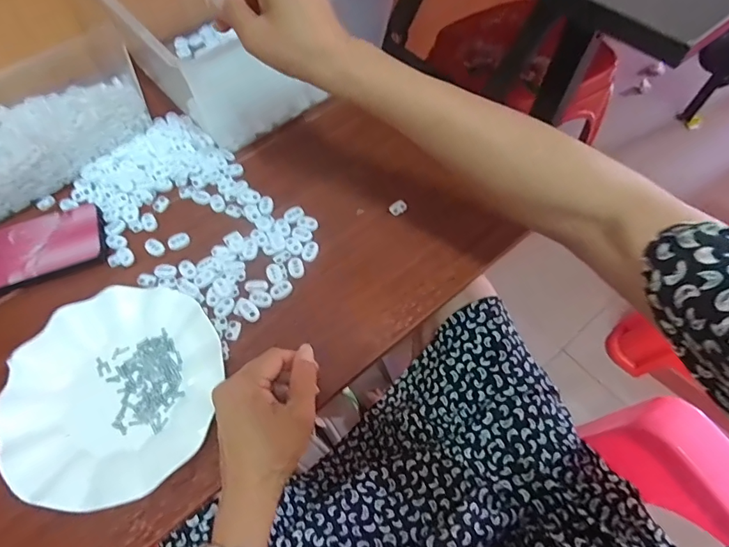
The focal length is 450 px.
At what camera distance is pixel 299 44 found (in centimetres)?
32.8

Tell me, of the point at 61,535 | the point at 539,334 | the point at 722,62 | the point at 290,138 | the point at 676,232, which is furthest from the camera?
the point at 722,62

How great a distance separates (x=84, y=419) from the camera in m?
0.370

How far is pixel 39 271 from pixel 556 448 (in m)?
0.562

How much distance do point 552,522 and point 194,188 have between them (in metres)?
0.497

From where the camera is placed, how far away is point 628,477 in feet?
1.572

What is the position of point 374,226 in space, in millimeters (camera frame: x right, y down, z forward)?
(10, -51, 487)

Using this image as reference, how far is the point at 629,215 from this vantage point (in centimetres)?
29.6

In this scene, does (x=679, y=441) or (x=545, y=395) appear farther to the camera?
(x=545, y=395)

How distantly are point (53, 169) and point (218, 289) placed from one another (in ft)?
0.836

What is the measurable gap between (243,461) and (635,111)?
1.626 metres

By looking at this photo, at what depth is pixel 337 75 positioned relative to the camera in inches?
13.20

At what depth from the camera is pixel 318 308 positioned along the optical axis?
1.456 feet

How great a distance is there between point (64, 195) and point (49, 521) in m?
0.341

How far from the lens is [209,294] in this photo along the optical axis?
1.415 feet

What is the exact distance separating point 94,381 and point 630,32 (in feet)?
1.644

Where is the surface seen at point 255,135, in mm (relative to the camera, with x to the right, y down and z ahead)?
(-134, -169, 542)

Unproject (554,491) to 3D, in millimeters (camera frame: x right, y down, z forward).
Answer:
(177, 204, 434)

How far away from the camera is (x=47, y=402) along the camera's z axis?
0.371 metres

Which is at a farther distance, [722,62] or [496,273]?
[722,62]

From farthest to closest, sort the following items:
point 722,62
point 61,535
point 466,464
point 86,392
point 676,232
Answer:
point 722,62
point 466,464
point 86,392
point 61,535
point 676,232

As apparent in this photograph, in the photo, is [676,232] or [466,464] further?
[466,464]

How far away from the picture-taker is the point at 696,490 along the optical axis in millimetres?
417
